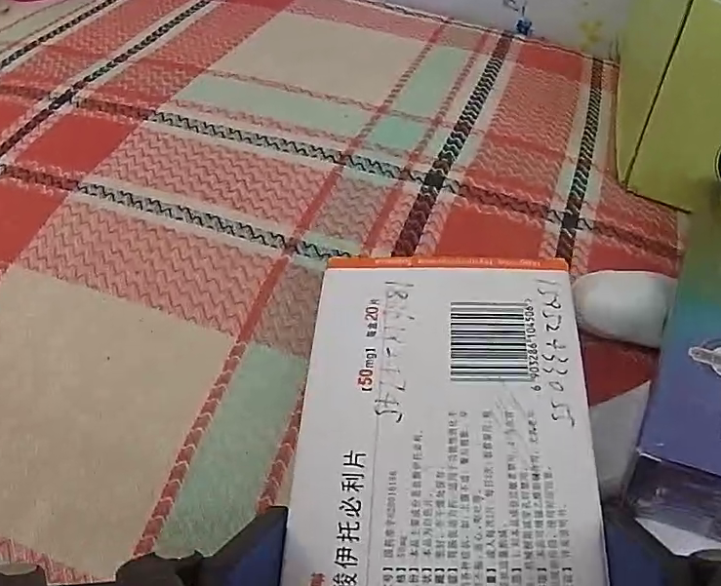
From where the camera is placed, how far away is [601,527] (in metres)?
0.120

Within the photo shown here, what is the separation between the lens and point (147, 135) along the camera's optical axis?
265 millimetres

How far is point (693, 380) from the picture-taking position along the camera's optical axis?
0.166 m

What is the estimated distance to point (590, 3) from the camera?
37.2 centimetres

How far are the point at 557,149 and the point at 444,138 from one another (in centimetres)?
4.7

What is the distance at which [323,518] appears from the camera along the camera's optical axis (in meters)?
0.128

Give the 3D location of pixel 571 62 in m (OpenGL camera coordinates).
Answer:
(0.107, 0.122, -0.354)

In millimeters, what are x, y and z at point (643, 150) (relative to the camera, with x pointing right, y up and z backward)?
(106, 56, -257)

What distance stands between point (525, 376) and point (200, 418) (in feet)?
0.278

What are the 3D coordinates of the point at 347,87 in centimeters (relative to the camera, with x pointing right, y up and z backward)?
(-0.7, 8.9, -30.4)

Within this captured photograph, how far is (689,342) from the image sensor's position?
0.176 metres

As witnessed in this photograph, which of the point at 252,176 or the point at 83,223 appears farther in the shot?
the point at 252,176

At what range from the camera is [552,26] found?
1.277ft

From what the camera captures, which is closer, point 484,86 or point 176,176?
point 176,176

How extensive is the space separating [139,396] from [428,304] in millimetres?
81

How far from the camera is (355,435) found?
0.458 ft

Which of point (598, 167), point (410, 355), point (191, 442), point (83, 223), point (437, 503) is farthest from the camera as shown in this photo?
point (598, 167)

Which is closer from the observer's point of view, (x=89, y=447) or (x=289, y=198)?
(x=89, y=447)

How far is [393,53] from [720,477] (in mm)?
254

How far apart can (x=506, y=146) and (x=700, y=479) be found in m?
0.170

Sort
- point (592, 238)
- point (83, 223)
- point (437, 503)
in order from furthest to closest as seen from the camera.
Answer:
point (592, 238) > point (83, 223) > point (437, 503)

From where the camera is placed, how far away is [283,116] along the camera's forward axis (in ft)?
0.925

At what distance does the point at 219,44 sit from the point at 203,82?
0.038m
